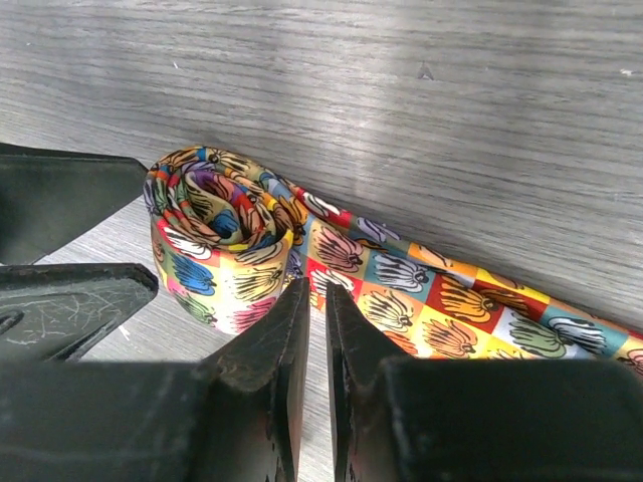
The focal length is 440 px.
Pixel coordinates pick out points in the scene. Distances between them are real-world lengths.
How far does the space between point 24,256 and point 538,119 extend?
197 millimetres

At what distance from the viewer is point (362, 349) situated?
0.09 m

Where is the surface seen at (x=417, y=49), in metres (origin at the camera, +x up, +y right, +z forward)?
(0.051, 0.026, 0.116)

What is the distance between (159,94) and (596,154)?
0.502ft

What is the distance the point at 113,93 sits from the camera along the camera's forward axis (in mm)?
187

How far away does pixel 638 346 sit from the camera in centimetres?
12.1

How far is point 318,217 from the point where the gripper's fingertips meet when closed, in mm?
26

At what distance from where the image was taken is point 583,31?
0.314 ft

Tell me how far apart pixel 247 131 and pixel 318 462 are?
20.5 cm

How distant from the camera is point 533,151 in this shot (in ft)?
0.37

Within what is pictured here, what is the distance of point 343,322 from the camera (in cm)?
10.3

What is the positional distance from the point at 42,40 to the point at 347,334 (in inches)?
7.72

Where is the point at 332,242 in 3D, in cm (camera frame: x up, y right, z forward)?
(-0.1, 0.4, 14.5)

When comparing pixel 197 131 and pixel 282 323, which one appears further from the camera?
pixel 197 131

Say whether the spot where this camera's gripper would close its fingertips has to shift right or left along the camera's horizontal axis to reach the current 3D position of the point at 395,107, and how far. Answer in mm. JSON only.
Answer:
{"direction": "right", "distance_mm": 24}

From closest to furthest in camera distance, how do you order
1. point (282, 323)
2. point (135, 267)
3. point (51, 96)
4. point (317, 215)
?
point (282, 323) < point (135, 267) < point (317, 215) < point (51, 96)

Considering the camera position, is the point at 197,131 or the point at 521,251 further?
the point at 197,131

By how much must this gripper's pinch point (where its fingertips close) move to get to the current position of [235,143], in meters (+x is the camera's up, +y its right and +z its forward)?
(0.055, -0.030, 0.016)

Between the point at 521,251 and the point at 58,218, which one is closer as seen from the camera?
the point at 521,251

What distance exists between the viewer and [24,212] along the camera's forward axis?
0.552 feet

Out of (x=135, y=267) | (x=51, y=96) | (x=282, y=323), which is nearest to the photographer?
(x=282, y=323)

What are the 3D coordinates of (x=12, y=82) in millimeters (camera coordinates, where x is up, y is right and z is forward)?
(81, -159, 223)

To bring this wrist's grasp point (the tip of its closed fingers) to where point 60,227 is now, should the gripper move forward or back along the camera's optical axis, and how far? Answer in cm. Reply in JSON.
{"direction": "forward", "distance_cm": 2.8}

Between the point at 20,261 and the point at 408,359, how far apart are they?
19.7 centimetres

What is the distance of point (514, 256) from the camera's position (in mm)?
131

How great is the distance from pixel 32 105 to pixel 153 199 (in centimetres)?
13.3

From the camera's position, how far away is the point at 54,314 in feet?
0.40
